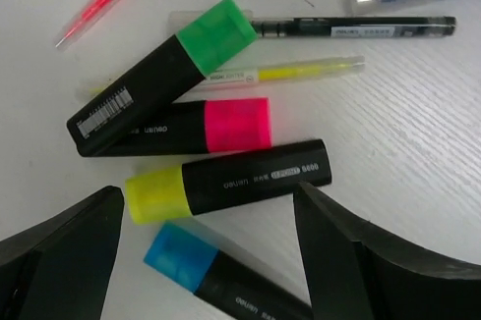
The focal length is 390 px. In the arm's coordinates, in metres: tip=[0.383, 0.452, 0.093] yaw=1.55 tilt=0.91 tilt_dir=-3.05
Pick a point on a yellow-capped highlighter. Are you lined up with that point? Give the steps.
Yellow-capped highlighter: pixel (228, 184)
Going straight down, the gripper lands at: (223, 183)
Error right in the image ≈ 0.002 m
Error up in the image ≈ 0.000 m
Image right, in the arm's axes = (cos(yaw), sin(yaw)) = (cos(1.55), sin(1.55)) = (0.021, 1.000)
Image up, in the arm's axes = (-sin(yaw), cos(yaw)) = (-1.000, 0.021)
Move = error right × image right + error up × image up = 0.002 × (0.021, 1.000) + 0.000 × (-1.000, 0.021) = (0.000, 0.002) m
Target = tip + move = (0.383, 0.452) + (0.000, 0.002) = (0.383, 0.454) m
Distance to move = √(0.000² + 0.002²) = 0.002 m
Lined up (within 0.02 m)? 0.002 < 0.02, so yes
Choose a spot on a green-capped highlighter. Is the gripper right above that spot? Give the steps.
Green-capped highlighter: pixel (161, 76)
Going straight down, the gripper lands at: (223, 183)
Error right in the image ≈ -0.028 m
Error up in the image ≈ 0.052 m
Image right, in the arm's axes = (cos(yaw), sin(yaw)) = (cos(1.55), sin(1.55)) = (0.021, 1.000)
Image up, in the arm's axes = (-sin(yaw), cos(yaw)) = (-1.000, 0.021)
Move = error right × image right + error up × image up = -0.028 × (0.021, 1.000) + 0.052 × (-1.000, 0.021) = (-0.053, -0.027) m
Target = tip + move = (0.383, 0.452) + (-0.053, -0.027) = (0.330, 0.425) m
Distance to move = √((-0.053)² + (-0.027)²) = 0.059 m
Lined up (within 0.02 m)? 0.059 ≥ 0.02, so no
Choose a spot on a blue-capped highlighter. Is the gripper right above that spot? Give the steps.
Blue-capped highlighter: pixel (228, 287)
Going straight down, the gripper lands at: (223, 183)
Error right in the image ≈ 0.001 m
Error up in the image ≈ -0.052 m
Image right, in the arm's axes = (cos(yaw), sin(yaw)) = (cos(1.55), sin(1.55)) = (0.021, 1.000)
Image up, in the arm's axes = (-sin(yaw), cos(yaw)) = (-1.000, 0.021)
Move = error right × image right + error up × image up = 0.001 × (0.021, 1.000) + (-0.052) × (-1.000, 0.021) = (0.052, 0.000) m
Target = tip + move = (0.383, 0.452) + (0.052, 0.000) = (0.435, 0.452) m
Distance to move = √(0.052² + 0.000²) = 0.052 m
Lined up (within 0.02 m)? 0.052 ≥ 0.02, so no
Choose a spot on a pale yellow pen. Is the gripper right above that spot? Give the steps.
Pale yellow pen: pixel (299, 72)
Going straight down, the gripper lands at: (223, 183)
Error right in the image ≈ 0.038 m
Error up in the image ≈ 0.056 m
Image right, in the arm's axes = (cos(yaw), sin(yaw)) = (cos(1.55), sin(1.55)) = (0.021, 1.000)
Image up, in the arm's axes = (-sin(yaw), cos(yaw)) = (-1.000, 0.021)
Move = error right × image right + error up × image up = 0.038 × (0.021, 1.000) + 0.056 × (-1.000, 0.021) = (-0.055, 0.039) m
Target = tip + move = (0.383, 0.452) + (-0.055, 0.039) = (0.328, 0.491) m
Distance to move = √((-0.055)² + 0.039²) = 0.067 m
Lined up (within 0.02 m)? 0.067 ≥ 0.02, so no
